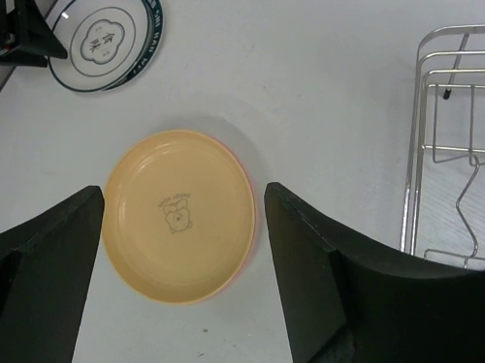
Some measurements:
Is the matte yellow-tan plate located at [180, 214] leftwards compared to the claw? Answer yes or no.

Yes

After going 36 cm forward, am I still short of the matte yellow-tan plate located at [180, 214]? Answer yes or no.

No

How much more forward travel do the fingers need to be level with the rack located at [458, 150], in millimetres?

148 mm

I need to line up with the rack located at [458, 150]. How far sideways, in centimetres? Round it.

26 cm right

